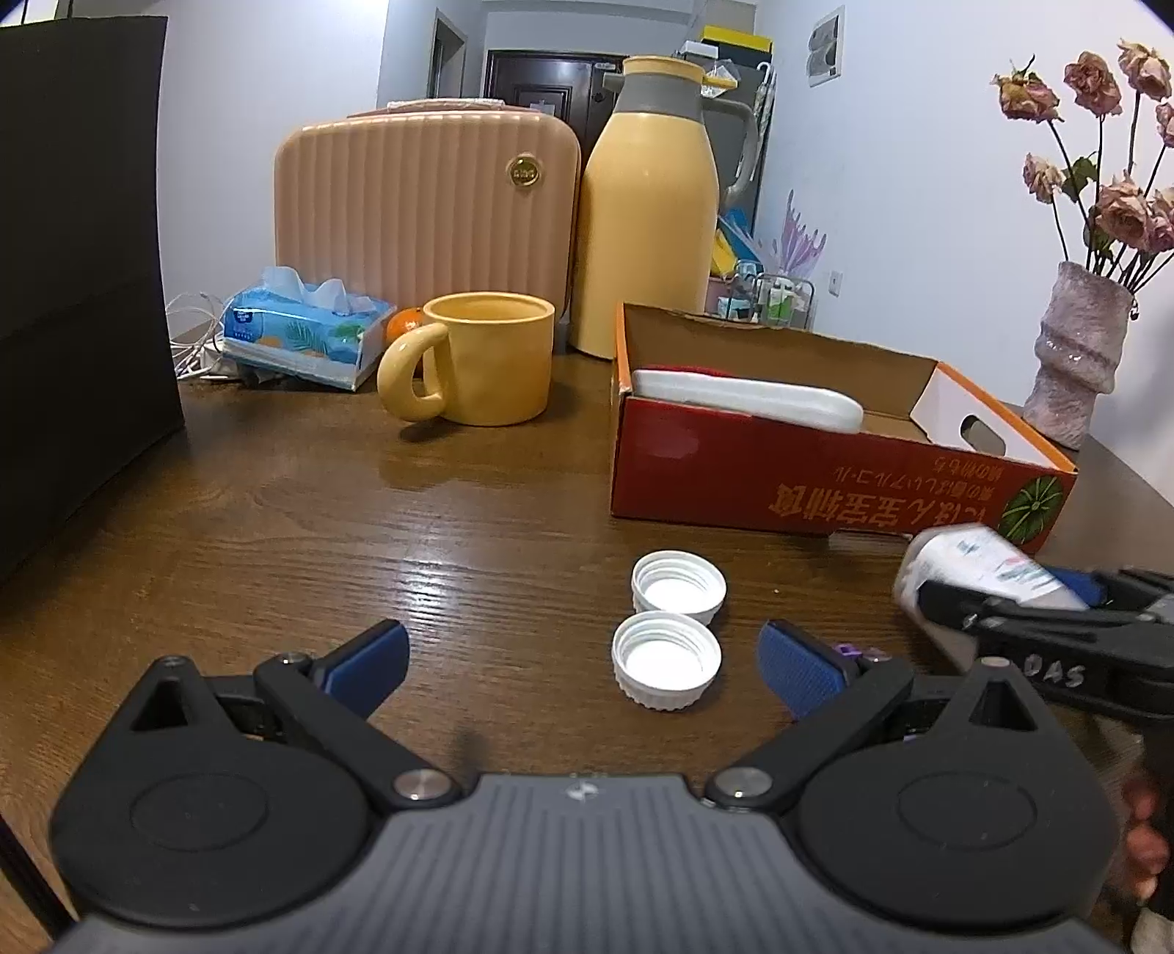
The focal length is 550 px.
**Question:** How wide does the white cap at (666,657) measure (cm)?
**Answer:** Around 4.0 centimeters.

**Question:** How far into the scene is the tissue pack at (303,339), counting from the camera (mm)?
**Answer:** Around 385 millimeters.

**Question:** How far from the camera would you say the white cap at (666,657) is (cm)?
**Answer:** Around 20.1 centimeters.

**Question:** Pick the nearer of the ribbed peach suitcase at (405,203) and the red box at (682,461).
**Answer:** The red box.

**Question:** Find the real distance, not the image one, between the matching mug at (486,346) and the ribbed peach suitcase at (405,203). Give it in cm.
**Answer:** Around 22.0 centimeters.

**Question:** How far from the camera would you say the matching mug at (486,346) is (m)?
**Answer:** Around 0.347 meters.

